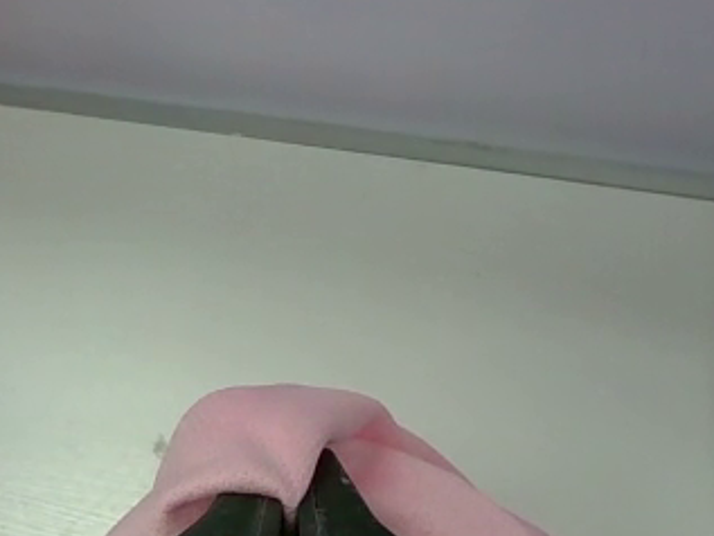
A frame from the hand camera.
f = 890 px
<question>Where along the depth axis is pixel (x=690, y=118), counting from the camera?</question>
<answer>633 millimetres</answer>
<question>Range to pixel (x=104, y=75)?</question>
<answer>699 millimetres</answer>
<question>depth from camera for pixel (x=194, y=253)</question>
<answer>621 millimetres</answer>
<question>Work out how far pixel (x=429, y=289) is from the camera's viewpoint.</question>
<answer>607 millimetres</answer>
